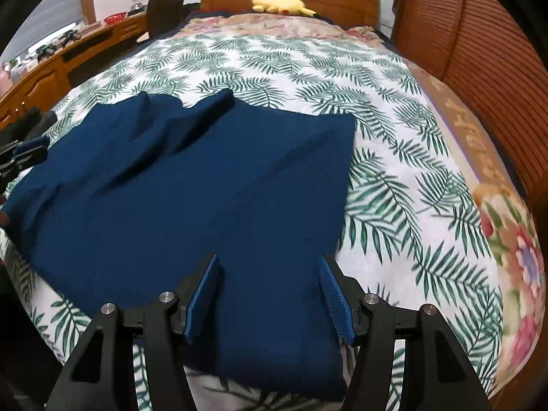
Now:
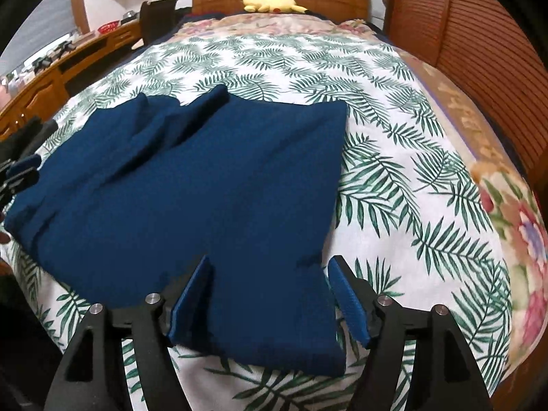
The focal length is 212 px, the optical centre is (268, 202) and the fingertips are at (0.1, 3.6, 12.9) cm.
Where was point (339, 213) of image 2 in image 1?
[342, 235]
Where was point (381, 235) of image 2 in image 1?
[383, 261]
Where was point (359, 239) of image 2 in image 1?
[361, 265]
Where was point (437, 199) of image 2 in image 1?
[439, 222]
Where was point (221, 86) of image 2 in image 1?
[227, 90]
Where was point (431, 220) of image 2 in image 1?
[431, 244]
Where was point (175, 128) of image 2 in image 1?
[178, 132]
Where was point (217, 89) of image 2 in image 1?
[223, 93]
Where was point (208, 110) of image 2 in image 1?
[213, 114]
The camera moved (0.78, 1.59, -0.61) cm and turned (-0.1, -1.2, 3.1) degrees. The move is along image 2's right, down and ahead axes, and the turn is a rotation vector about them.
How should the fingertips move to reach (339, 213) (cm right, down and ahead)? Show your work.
Same point in image 1: (342, 235)
Lens distortion: small
Without the rotation = (342, 235) rotated by (0.1, 1.2, -3.1) degrees = (349, 231)
Parallax in y = 231 − 213 = 18 px
Pixels from centre = 231 − 202 = 29 px
Depth = (focal length × move down − pixels from centre × move ahead) / parallax = (212 × 1.59 − 29 × (-0.61)) / 18 = (337.08 − (-17.69)) / 18 = 354.77 / 18 = 19.7 cm
Right of the camera ≈ 6.9 cm
Down from the camera ≈ 1.1 cm
From the fingertips = (right, down, depth) − fingertips = (6.9, 1.1, 19.7) − (0.1, 3.6, 12.9) = (6.8, -2.5, 6.8) cm
Between the fingers? no
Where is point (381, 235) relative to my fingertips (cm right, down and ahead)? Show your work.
Same point in image 1: (383, 261)
Lens distortion: too large to triangulate
Depth by eye ≈ 16.5 cm
Right of the camera ≈ 9.8 cm
Down from the camera ≈ 2.9 cm
From the fingertips = (right, down, depth) − fingertips = (9.8, 2.9, 16.5) − (0.1, 3.6, 12.9) = (9.7, -0.7, 3.6) cm
Between the fingers? no
